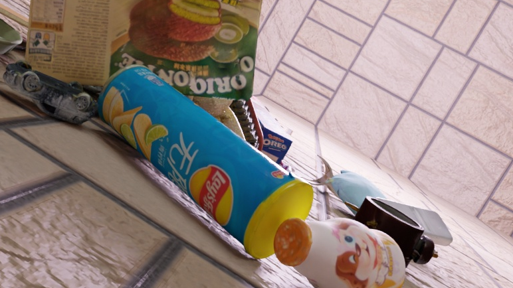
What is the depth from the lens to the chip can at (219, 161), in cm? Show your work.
Edges: (117, 71), (282, 222)
Actual size parallel to the image plane ~ 19.5 cm
Size in pixels = sqrt((282 - 117)**2 + (222 - 71)**2) = 224 px
Focal length ~ 610 px
Distance from the camera = focal length * actual size / size in pixels = 610 * 19.5 / 224 = 53.1 cm
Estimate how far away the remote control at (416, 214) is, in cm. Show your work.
Edges: (381, 198), (445, 245)
Actual size parallel to the image plane ~ 11.2 cm
Size in pixels = sqrt((445 - 381)**2 + (245 - 198)**2) = 79 px
Distance from the camera = focal length * actual size / size in pixels = 610 * 11.2 / 79 = 86.5 cm
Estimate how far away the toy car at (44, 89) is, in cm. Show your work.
Edges: (3, 76), (96, 112)
Actual size parallel to the image plane ~ 9.1 cm
Size in pixels = sqrt((96 - 3)**2 + (112 - 76)**2) = 100 px
Distance from the camera = focal length * actual size / size in pixels = 610 * 9.1 / 100 = 55.5 cm
